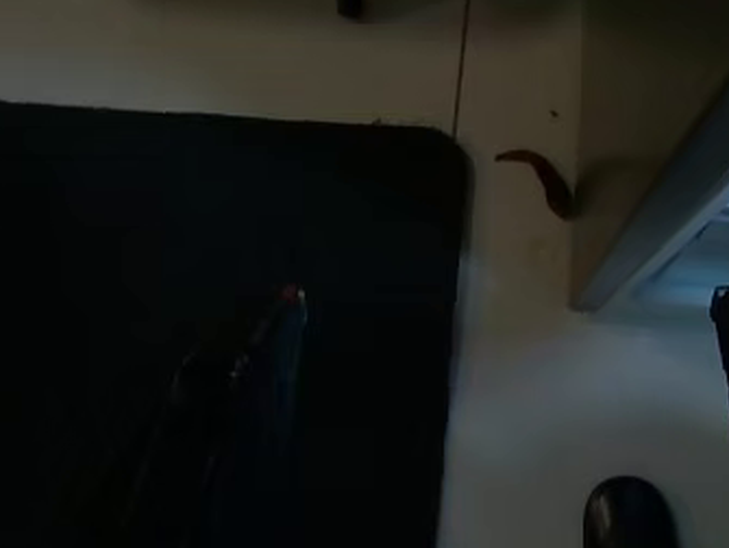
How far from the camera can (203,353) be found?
9.1 centimetres

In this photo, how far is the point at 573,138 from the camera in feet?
2.359

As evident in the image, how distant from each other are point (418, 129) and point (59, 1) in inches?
14.27

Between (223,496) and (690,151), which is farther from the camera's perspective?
(690,151)

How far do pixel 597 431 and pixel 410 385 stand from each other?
14.4cm

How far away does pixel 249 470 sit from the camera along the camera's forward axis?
8.6cm

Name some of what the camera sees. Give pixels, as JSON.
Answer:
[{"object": "black mat", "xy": [72, 390]}]

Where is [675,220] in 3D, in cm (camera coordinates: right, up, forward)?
(12.3, 2.1, 33.4)

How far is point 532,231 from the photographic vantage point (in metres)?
0.698

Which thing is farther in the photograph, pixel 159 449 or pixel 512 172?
pixel 512 172

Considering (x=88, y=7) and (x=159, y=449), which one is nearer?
(x=159, y=449)

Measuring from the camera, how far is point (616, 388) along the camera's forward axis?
2.140 ft

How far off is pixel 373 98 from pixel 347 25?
77 mm

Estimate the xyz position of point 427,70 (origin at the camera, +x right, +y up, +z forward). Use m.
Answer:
(0.057, 0.179, 0.757)

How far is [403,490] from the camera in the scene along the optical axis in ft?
2.135

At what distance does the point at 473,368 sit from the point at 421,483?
9.4 cm

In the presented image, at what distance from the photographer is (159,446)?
0.079 meters

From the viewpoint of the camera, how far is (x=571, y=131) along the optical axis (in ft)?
2.367
